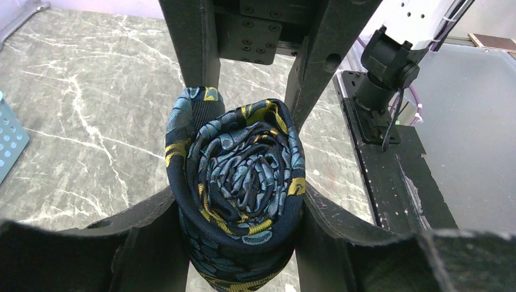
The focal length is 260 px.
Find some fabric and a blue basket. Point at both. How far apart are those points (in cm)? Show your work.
Fabric: pixel (235, 154), depth ≈ 12.5 cm
Blue basket: pixel (13, 134), depth ≈ 35.8 cm
Difference across the image ≈ 32.6 cm
Depth difference = 35.8 − 12.5 = 23.3 cm
Distance = √(difference across the image² + depth difference²) = √(32.6² + 23.3²) = 40.1 cm
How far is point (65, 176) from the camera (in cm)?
36.4
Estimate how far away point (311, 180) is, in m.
0.41
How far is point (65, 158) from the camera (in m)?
0.38
